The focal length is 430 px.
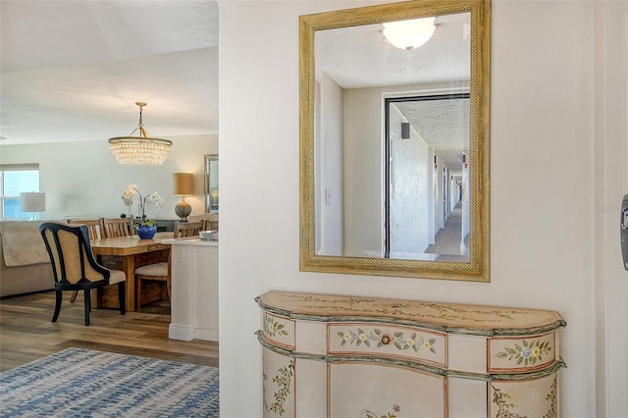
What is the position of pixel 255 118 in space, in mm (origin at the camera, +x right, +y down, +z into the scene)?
(-269, -418, 1984)

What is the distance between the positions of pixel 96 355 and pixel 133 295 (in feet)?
4.51

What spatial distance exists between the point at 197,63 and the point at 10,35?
1.39 m

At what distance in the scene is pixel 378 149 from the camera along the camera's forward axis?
6.28ft

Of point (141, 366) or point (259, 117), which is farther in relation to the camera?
point (141, 366)

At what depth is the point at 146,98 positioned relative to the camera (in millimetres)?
4941

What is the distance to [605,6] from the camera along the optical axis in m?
1.44

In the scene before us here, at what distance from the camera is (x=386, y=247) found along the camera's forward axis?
186cm

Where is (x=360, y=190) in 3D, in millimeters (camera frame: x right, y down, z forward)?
(208, -81, 1922)

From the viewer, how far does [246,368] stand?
2020 mm

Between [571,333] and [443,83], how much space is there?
1.07 meters

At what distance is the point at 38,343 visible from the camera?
349 centimetres

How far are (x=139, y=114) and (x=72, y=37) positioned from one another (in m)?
3.32

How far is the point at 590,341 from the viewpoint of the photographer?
5.18 ft

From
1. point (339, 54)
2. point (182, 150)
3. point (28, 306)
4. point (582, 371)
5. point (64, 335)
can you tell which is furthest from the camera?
point (182, 150)

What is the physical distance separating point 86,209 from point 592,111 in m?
8.43

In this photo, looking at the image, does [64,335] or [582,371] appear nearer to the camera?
[582,371]

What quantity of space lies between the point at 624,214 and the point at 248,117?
58.1 inches

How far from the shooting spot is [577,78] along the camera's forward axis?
158 centimetres

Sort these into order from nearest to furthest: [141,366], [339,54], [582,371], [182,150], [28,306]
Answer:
[582,371] < [339,54] < [141,366] < [28,306] < [182,150]

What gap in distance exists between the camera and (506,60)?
164 centimetres

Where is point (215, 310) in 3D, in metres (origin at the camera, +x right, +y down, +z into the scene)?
(-0.82, 0.84, 3.58)

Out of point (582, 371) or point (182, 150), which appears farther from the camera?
point (182, 150)
